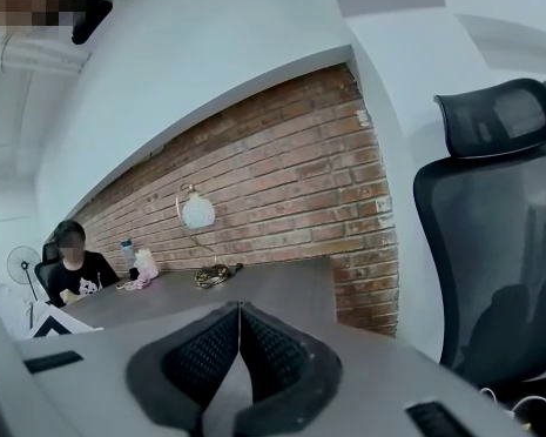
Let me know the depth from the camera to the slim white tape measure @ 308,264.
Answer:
no slim white tape measure in this image
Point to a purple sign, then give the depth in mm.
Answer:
no purple sign in view
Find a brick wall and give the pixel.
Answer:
257,166
